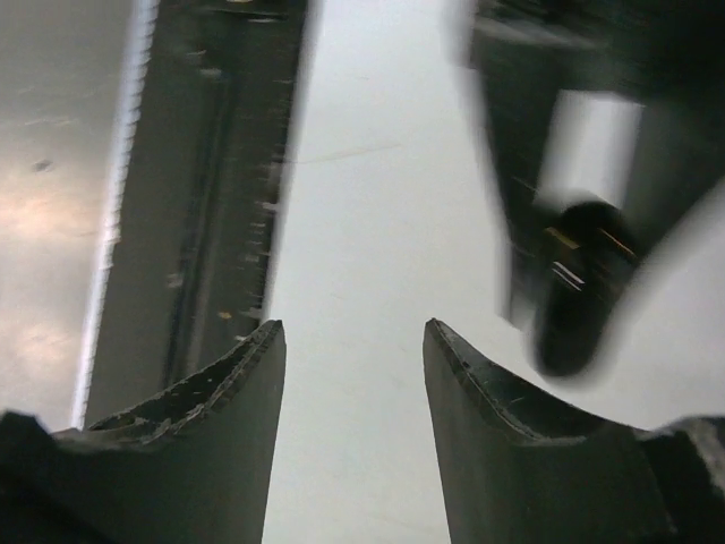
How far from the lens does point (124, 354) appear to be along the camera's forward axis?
1.160 feet

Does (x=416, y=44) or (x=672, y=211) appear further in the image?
(x=416, y=44)

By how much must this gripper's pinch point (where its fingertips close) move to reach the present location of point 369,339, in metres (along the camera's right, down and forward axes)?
(0.007, 0.029, 0.190)

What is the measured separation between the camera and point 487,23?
0.268 ft

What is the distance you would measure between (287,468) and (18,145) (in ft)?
1.04

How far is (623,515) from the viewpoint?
0.05 metres

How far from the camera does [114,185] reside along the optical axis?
35.6 centimetres

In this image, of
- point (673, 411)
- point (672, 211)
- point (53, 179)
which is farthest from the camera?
point (53, 179)

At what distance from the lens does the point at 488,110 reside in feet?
0.34

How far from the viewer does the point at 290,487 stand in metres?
0.34

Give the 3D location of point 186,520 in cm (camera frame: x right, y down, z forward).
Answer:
(-2.4, 3.4, 6.5)

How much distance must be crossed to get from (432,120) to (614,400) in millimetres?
223

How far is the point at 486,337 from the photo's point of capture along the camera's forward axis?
331 millimetres

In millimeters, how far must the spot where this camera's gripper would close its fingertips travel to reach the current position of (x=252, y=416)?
54

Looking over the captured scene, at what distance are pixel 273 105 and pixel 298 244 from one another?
0.10m

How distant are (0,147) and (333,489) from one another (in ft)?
1.18

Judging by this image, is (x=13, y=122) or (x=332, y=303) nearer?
(x=332, y=303)

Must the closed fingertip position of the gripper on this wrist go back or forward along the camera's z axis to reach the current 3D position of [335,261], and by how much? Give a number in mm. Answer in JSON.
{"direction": "forward", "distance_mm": 193}

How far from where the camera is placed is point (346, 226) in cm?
34.2

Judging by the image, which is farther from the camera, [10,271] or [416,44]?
[10,271]

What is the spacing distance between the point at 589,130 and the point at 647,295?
0.377 ft

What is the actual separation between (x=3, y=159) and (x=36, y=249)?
0.248ft

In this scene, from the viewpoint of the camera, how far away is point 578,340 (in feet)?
0.43

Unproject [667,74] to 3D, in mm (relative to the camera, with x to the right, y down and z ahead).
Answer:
(53, -34, 84)

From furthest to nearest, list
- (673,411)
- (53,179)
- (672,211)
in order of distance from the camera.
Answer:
(53,179), (673,411), (672,211)

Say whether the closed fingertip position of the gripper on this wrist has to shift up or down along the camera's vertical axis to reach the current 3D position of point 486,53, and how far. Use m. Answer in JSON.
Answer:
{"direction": "up", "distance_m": 0.057}

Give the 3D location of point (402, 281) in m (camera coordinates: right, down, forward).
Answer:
(0.027, 0.007, 0.337)
